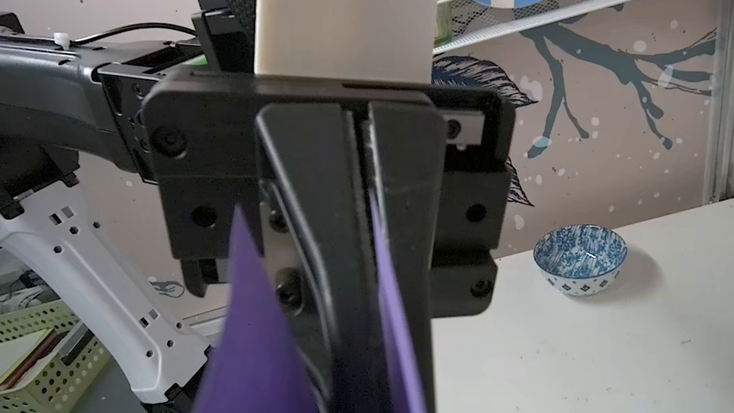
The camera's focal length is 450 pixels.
What's the actual width across the blue patterned bowl? -> About 116 mm, judging by the image.
